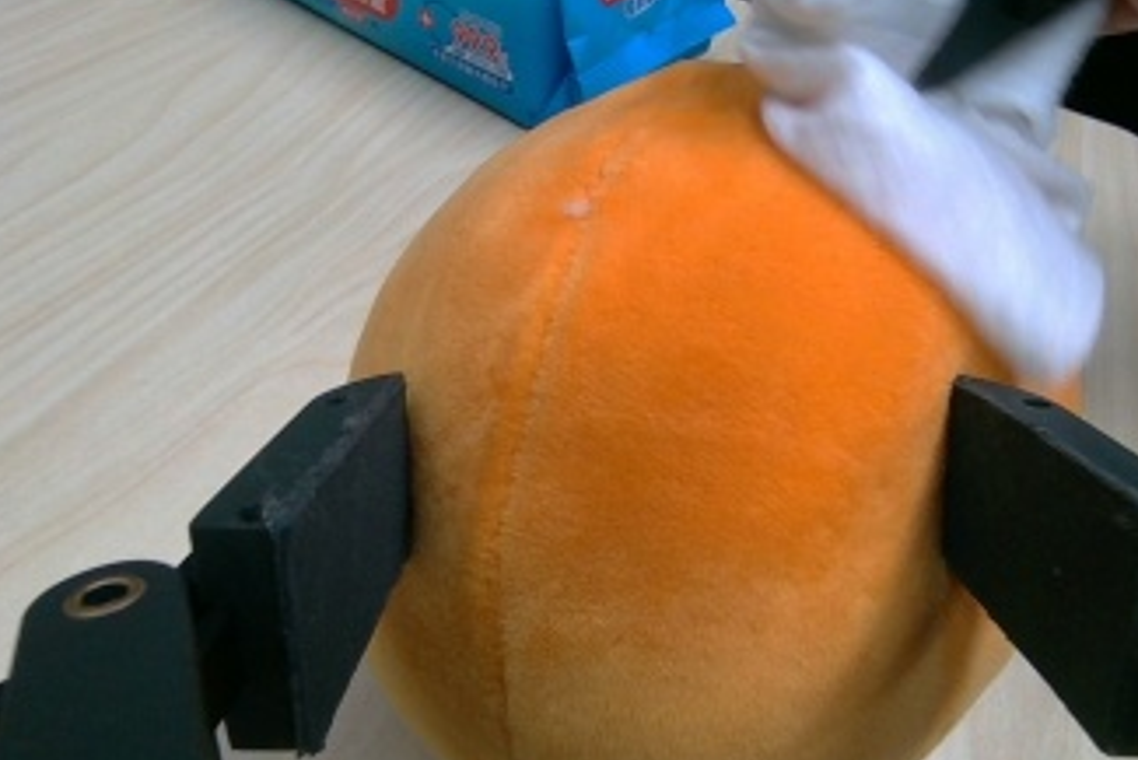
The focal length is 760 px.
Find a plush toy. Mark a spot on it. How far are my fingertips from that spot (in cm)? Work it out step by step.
Where the fingertips would meet: at (670, 422), depth ≈ 11.4 cm
Plush toy: at (670, 330), depth ≈ 7.9 cm
Forward = object depth - fingertip depth = 7.9 - 11.4 = -3.5 cm
Right of the fingertips ≈ -0.3 cm
Down from the fingertips ≈ -1.2 cm
Distance = √(forward² + right² + down²) = √((-3.5)² + (-0.3)² + (-1.2)²) = 3.7 cm
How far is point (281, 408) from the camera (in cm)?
18.5
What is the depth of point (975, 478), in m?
0.083
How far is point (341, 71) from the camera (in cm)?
29.3
